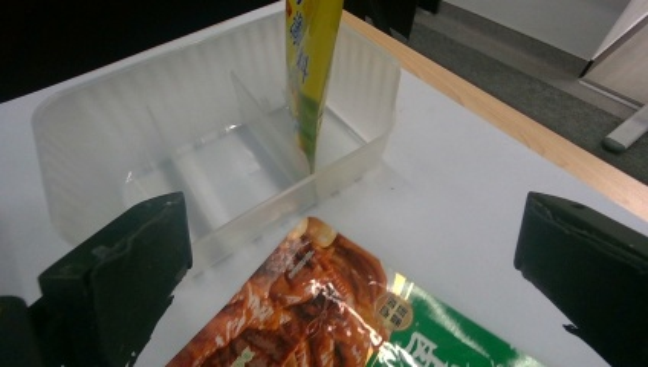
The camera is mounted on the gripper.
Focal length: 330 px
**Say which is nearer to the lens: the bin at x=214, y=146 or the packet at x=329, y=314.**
The packet.

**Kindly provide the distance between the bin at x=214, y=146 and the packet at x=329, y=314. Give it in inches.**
7.7 inches.

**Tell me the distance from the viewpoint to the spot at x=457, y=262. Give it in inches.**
9.5 inches.

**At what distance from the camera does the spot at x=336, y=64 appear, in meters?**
0.309 meters.

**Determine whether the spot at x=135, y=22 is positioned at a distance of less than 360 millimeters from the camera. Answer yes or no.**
No.

